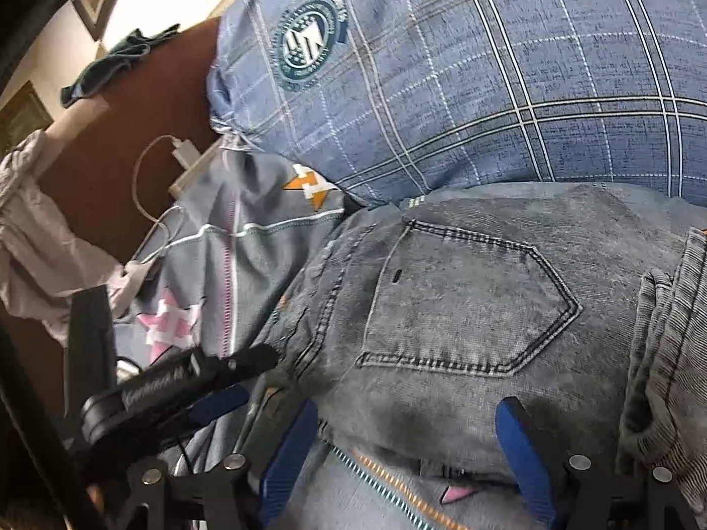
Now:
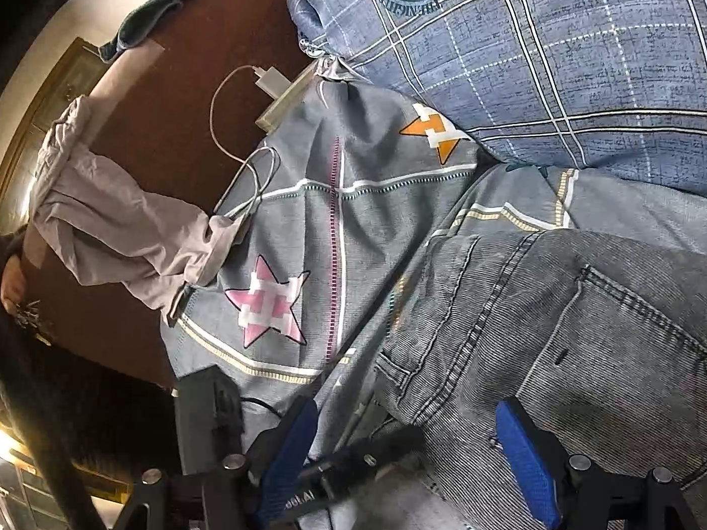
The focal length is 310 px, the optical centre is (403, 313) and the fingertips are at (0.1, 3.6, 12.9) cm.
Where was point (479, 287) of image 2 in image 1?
[337, 263]
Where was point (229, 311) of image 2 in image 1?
[139, 336]
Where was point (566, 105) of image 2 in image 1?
[405, 141]
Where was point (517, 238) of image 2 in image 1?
[364, 228]
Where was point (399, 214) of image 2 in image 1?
[281, 249]
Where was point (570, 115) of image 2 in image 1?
[408, 149]
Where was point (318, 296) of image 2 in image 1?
[214, 317]
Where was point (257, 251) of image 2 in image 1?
[165, 284]
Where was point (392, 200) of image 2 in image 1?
[275, 239]
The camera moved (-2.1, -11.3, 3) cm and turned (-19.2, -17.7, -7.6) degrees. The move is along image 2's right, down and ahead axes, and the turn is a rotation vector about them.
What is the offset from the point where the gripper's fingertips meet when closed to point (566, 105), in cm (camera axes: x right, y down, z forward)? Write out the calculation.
Same point in image 1: (405, 141)
Lens distortion: too large to triangulate
Depth: about 19.6 cm
Right of the camera: about 14.2 cm
Down from the camera: about -18.1 cm
Offset = (right, down, depth) - fingertips = (14.2, -18.1, 19.6) - (0.1, 3.6, 12.9) = (14.1, -21.7, 6.7) cm
Is that point where the fingertips would close? no
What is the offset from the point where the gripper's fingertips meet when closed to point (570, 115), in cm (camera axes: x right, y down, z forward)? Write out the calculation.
Same point in image 1: (408, 149)
Lens distortion: too large to triangulate
Depth: about 20.2 cm
Right of the camera: about 14.7 cm
Down from the camera: about -17.5 cm
Offset = (right, down, depth) - fingertips = (14.7, -17.5, 20.2) - (0.1, 3.6, 12.9) = (14.6, -21.1, 7.3) cm
Is that point where the fingertips would close? no
